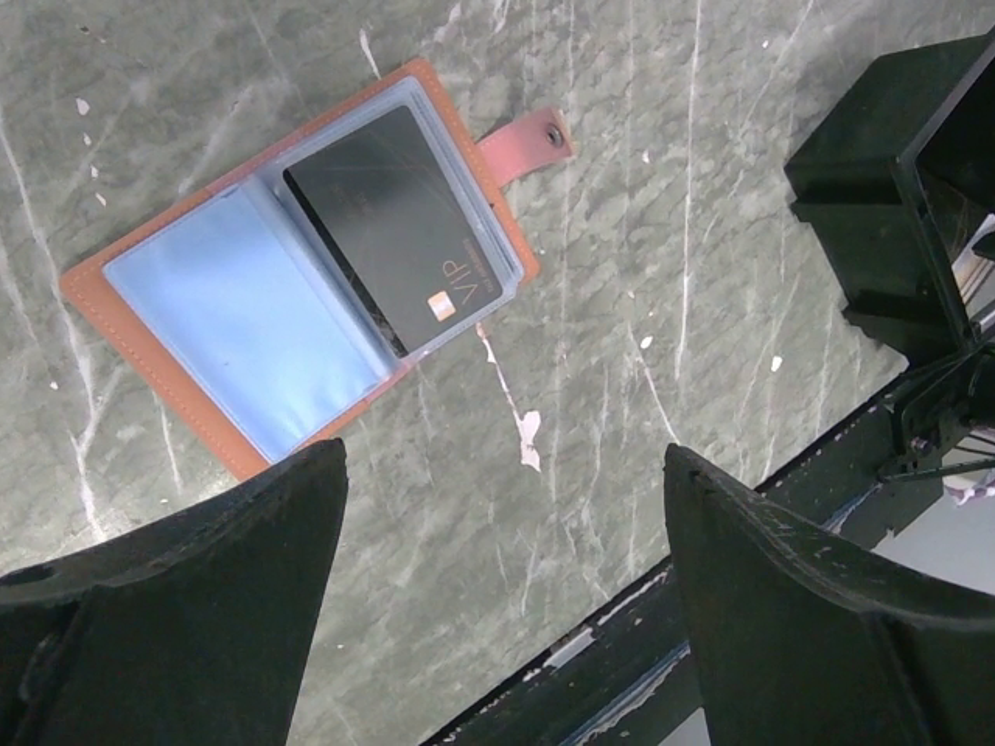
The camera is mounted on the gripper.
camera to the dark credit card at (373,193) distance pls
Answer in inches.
10 in
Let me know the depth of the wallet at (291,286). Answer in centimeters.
25 cm
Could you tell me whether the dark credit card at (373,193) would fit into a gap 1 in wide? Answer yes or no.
no
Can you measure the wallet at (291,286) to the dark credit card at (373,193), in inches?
2 in
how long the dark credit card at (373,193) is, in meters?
0.08 m
